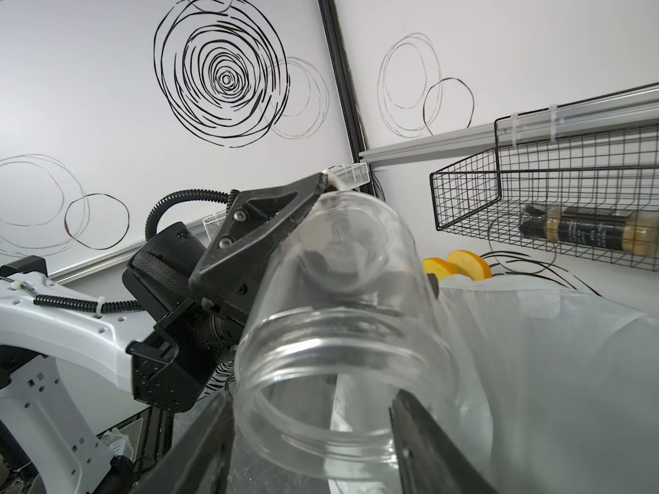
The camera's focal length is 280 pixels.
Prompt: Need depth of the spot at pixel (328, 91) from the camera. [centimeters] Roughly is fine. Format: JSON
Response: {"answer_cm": 78}

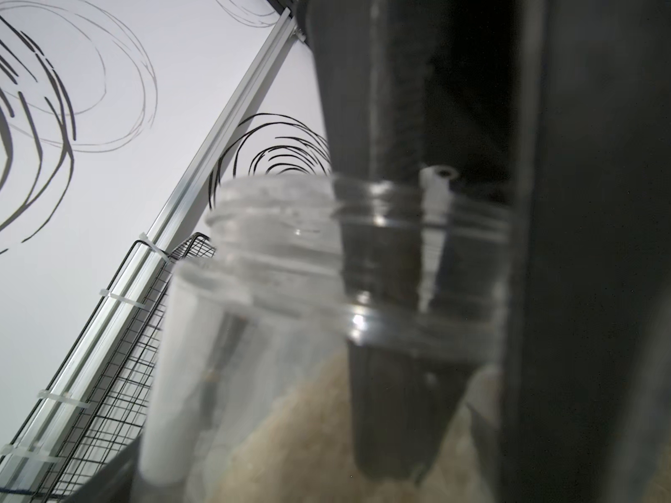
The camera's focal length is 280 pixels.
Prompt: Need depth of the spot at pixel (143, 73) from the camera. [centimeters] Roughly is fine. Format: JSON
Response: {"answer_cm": 40}

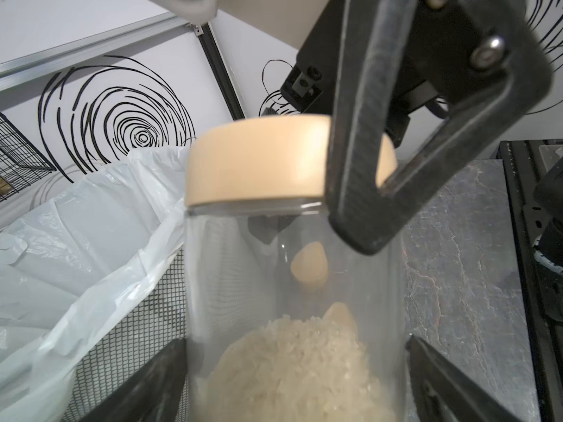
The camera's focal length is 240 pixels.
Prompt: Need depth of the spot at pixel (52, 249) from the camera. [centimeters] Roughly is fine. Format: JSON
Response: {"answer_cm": 29}

